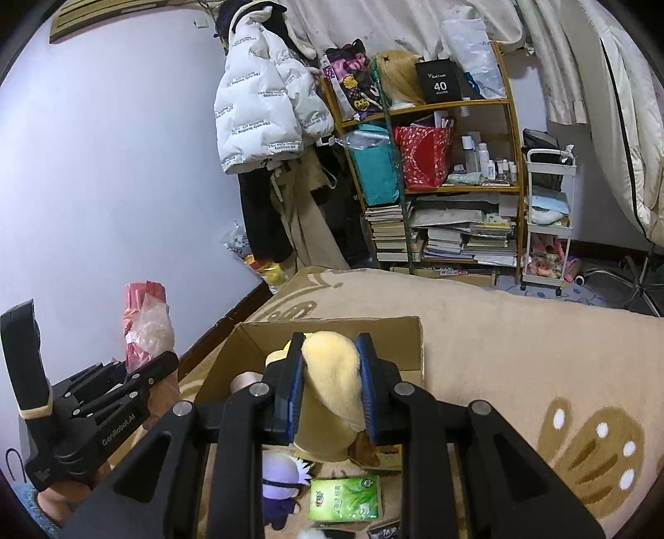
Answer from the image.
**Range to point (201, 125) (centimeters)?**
100.4cm

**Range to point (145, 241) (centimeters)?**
91.3cm

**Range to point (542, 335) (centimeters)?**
28.2cm

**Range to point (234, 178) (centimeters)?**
119.6cm

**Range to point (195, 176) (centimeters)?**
104.4cm

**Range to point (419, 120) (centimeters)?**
78.2cm

